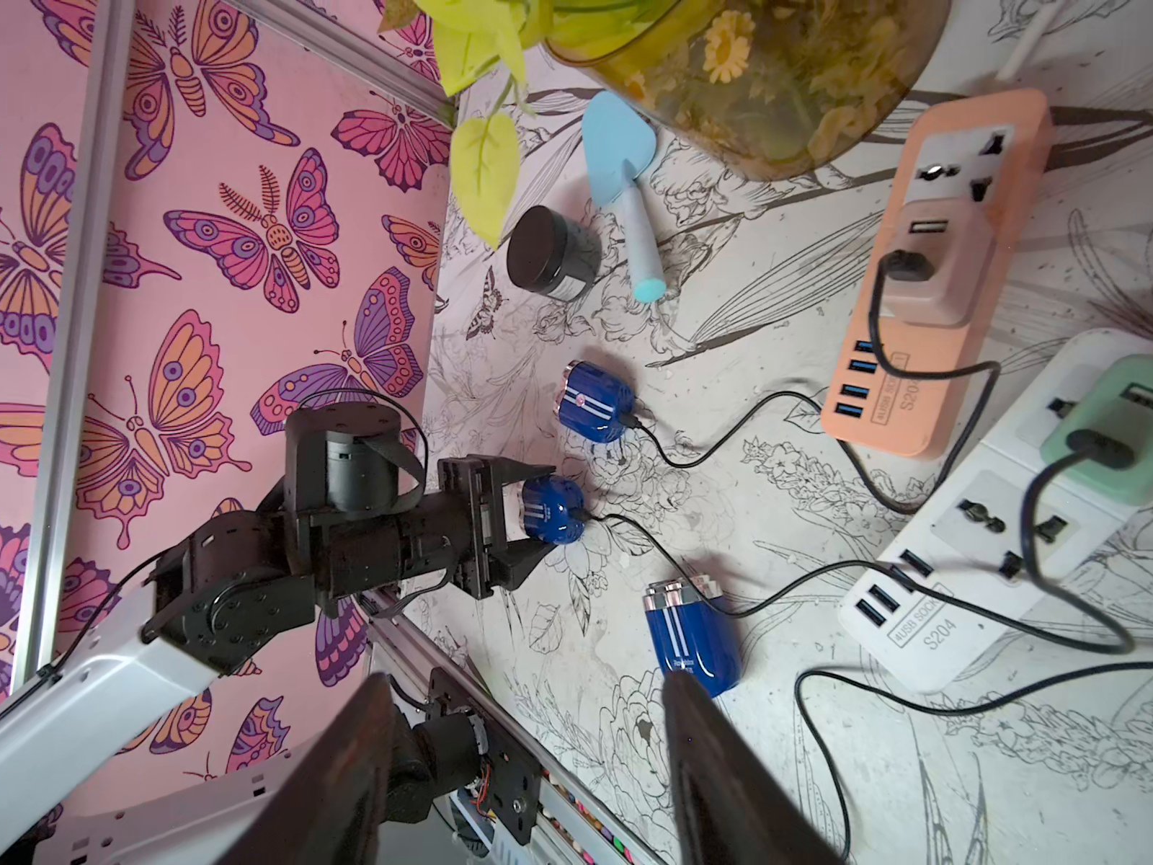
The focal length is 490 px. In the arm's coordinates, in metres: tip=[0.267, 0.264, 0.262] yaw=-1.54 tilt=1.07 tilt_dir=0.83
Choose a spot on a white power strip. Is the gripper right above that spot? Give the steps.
White power strip: at (924, 638)
Spot straight below the gripper: (904, 603)
Error right in the picture: about 0.006 m
Error up in the picture: about -0.013 m
Picture right, in the arm's axes = (cos(yaw), sin(yaw)) = (cos(-1.54), sin(-1.54)) = (0.031, -1.000)
Picture up, in the arm's axes = (-sin(yaw), cos(yaw)) = (1.000, 0.031)
Move = error right * picture right + error up * picture up = 0.006 * (0.031, -1.000) + (-0.013) * (1.000, 0.031) = (-0.013, -0.006) m
New position = tip + move = (0.267, 0.264) + (-0.013, -0.006) = (0.254, 0.258) m
Length of the move = sqrt((-0.013)^2 + (-0.006)^2) = 0.014 m
Lined up (within 0.02 m)? 0.014 < 0.02, so yes
